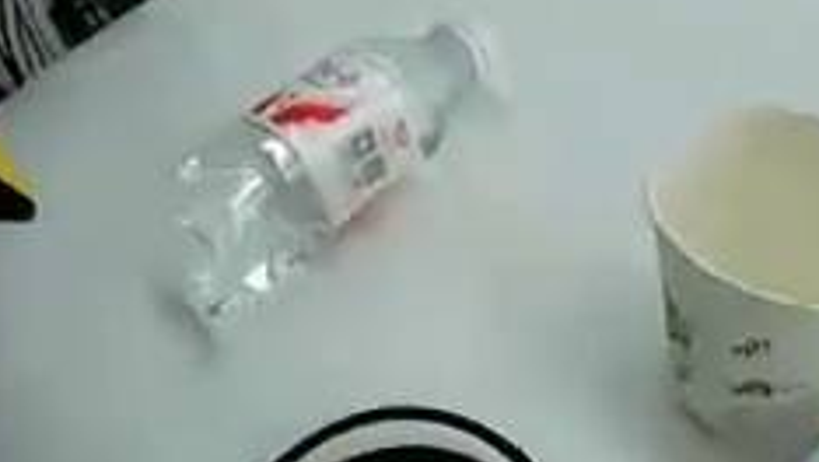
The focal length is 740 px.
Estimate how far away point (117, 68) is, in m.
0.44
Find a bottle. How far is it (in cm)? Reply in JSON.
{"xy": [271, 190], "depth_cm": 26.2}
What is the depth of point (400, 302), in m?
0.27
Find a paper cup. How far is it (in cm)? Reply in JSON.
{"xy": [785, 218], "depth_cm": 19.7}
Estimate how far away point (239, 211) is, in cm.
25.8
